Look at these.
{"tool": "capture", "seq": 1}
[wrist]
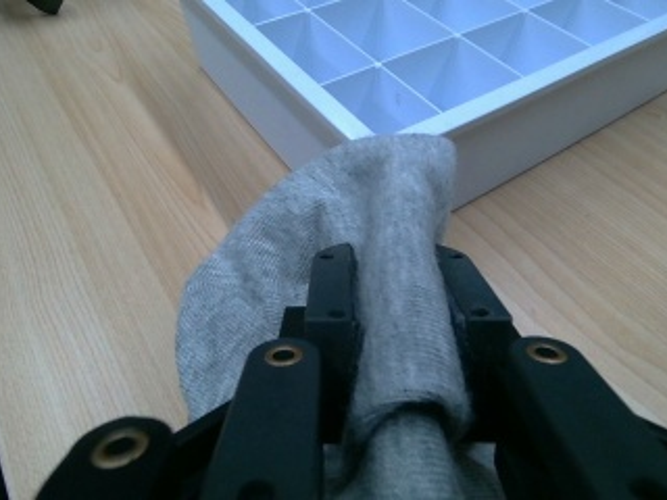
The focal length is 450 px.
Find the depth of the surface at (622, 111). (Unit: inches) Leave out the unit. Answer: 11.8
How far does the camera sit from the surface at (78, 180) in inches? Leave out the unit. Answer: 10.7
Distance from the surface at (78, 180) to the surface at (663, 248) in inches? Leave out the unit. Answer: 13.2
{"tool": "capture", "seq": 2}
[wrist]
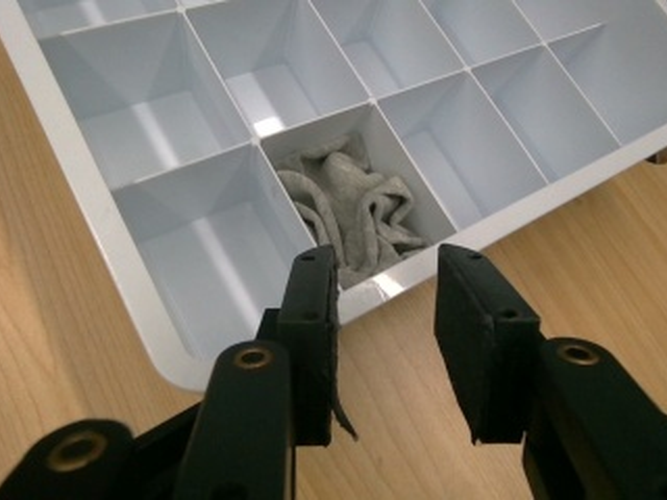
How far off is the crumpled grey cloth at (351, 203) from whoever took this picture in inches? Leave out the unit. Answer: 8.3
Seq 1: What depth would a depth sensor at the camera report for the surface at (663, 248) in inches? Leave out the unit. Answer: 9.5
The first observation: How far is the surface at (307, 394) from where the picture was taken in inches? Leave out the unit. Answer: 2.4
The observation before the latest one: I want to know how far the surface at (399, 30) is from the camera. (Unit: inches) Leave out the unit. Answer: 11.9
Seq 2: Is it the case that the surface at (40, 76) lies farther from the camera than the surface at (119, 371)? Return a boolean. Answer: False
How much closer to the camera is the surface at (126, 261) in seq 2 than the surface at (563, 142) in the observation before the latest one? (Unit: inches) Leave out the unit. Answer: 5.7
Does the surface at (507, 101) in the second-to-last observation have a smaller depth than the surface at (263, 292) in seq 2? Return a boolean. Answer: True
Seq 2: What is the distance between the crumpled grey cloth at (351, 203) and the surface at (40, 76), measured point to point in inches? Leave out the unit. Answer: 4.9
